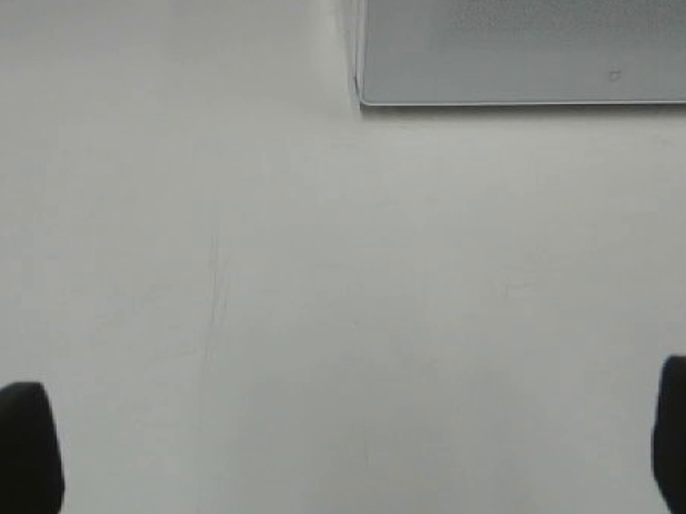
Q1. What's the distance from my viewpoint to the spot at pixel (x=527, y=280)?
A1. 447 mm

Q2. The spot at pixel (x=535, y=143) and the spot at pixel (x=138, y=364): which of them is farther from the lens?
A2. the spot at pixel (x=535, y=143)

Q3. Using depth, how far is the spot at pixel (x=132, y=250) from the spot at pixel (x=527, y=280)?
A3. 237 mm

Q4. Work out how far the spot at pixel (x=329, y=219) is from the camera's viewpoint.
A4. 476 mm

